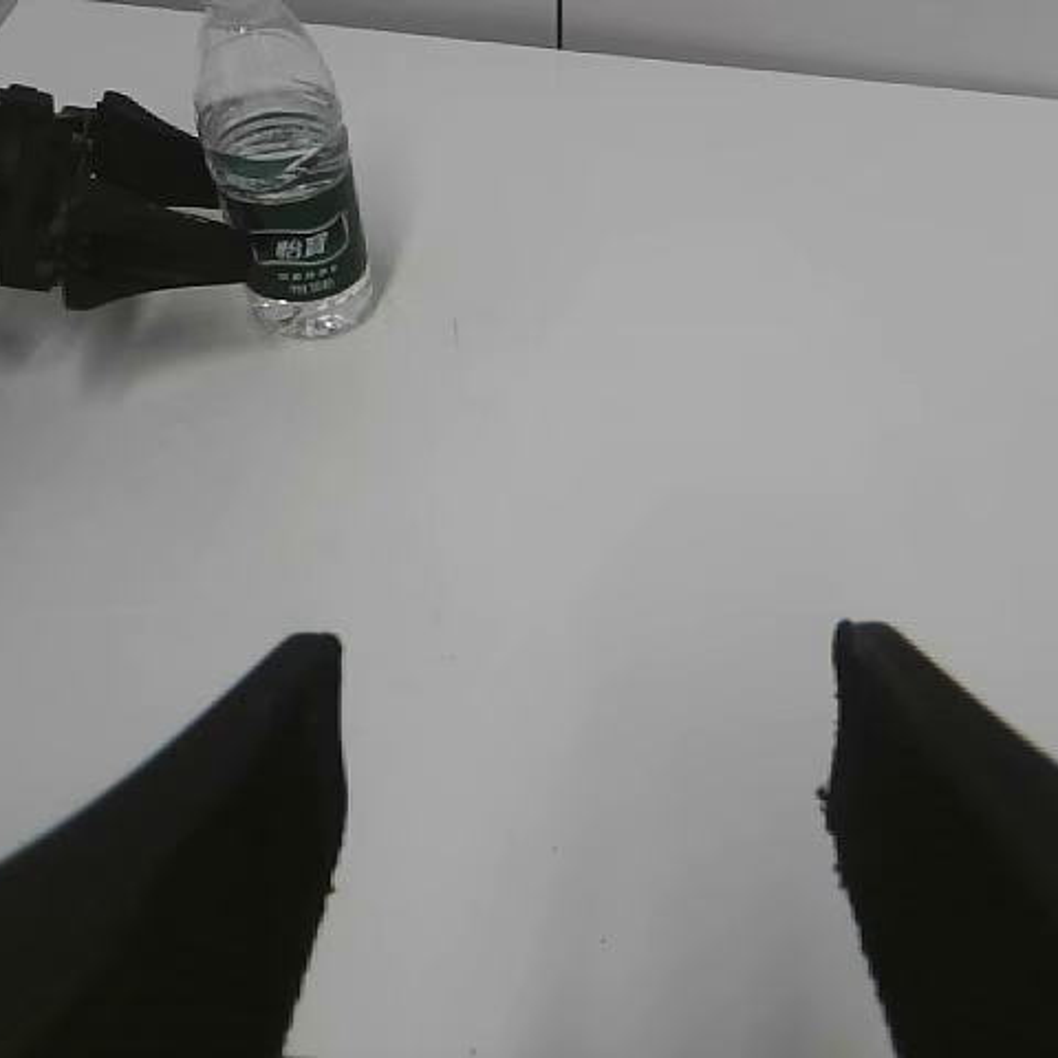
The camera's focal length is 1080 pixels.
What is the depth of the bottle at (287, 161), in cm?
43.8
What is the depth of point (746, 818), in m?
0.362
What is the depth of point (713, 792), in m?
0.367
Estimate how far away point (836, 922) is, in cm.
34.2
